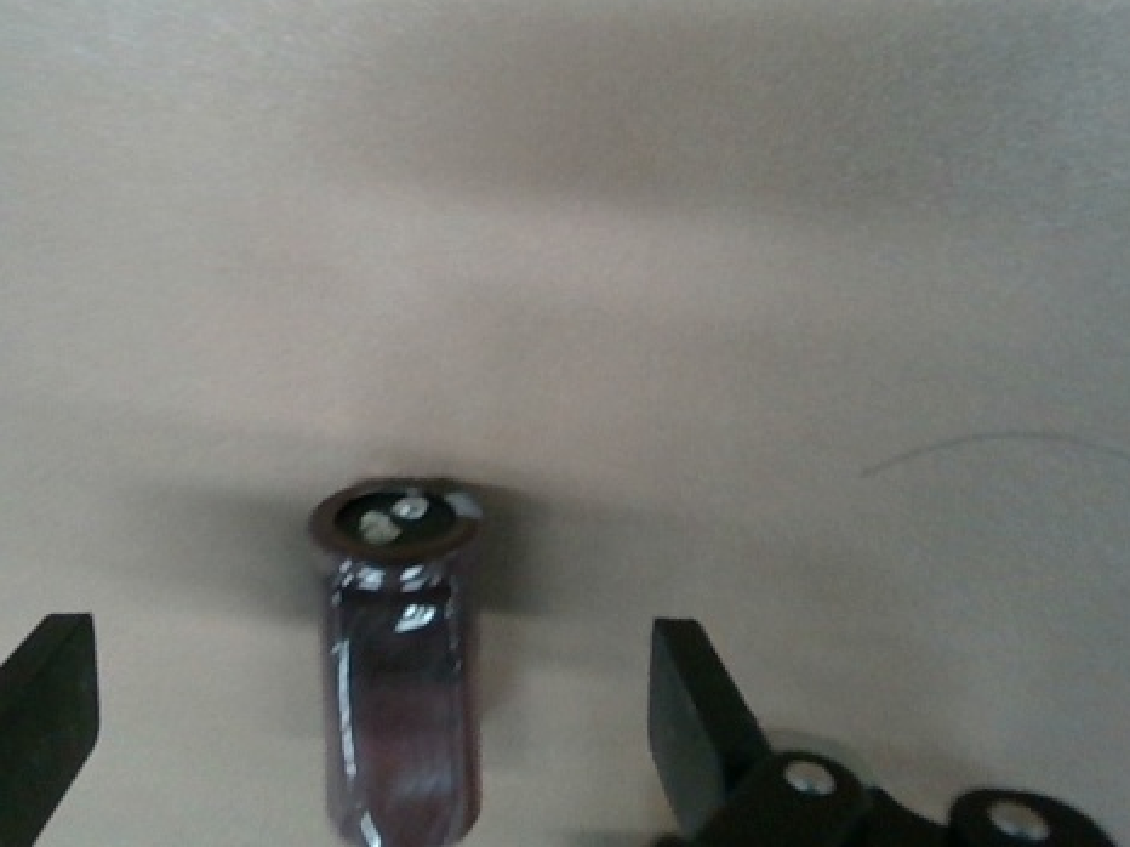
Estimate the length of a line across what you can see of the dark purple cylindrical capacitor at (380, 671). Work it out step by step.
True span ≈ 2.6 cm
Opposite edges: (323, 671), (474, 671)
Span in the image = 474 − 323 = 151 px
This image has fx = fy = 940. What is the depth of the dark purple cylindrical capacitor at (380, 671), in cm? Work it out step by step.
Distance from the camera = focal length × true span ÷ span in the image = 940 × 2.6 ÷ 151 = 16.2 cm
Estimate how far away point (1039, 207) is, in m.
0.14
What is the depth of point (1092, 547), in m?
0.16
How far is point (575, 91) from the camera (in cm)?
15.1
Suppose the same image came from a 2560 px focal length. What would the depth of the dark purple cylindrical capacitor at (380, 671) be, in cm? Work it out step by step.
Distance from the camera = focal length × true span ÷ span in the image = 2560 × 2.6 ÷ 151 = 44.1 cm
